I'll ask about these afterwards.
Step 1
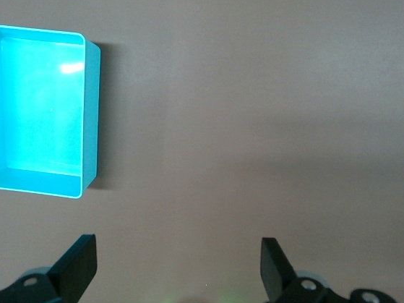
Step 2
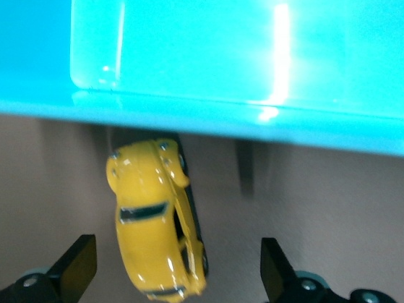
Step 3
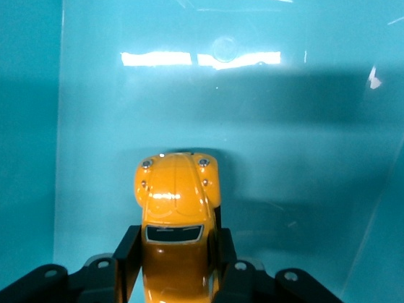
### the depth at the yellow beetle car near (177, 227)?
14.3 cm

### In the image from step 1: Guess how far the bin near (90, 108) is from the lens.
56.8 cm

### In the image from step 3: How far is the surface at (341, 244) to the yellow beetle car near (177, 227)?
11.2 cm

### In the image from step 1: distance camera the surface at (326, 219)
67.6 cm

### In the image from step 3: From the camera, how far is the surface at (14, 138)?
16.0 cm

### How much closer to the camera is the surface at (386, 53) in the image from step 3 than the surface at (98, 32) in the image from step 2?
2.3 cm

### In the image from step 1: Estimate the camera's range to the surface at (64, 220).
68.9 cm

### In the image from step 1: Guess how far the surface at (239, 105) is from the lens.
62.0 cm

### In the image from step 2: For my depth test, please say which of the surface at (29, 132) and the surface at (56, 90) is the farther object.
the surface at (29, 132)

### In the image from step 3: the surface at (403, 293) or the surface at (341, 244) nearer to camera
the surface at (403, 293)

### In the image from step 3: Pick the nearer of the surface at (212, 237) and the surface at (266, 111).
the surface at (212, 237)

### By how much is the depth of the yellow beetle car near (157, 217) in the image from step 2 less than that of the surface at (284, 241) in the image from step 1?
53.0 cm

